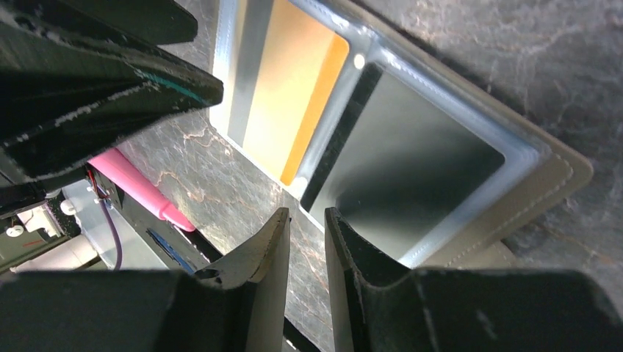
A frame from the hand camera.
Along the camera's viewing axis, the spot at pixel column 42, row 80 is 3.7 in out.
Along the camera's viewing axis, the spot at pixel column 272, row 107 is 6.3 in out.
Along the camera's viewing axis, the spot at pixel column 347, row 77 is 4.9 in out.
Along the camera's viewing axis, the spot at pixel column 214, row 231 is 11.4 in out.
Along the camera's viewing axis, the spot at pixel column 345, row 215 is 6.2 in out.
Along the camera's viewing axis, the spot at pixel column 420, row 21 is 4.0 in out.
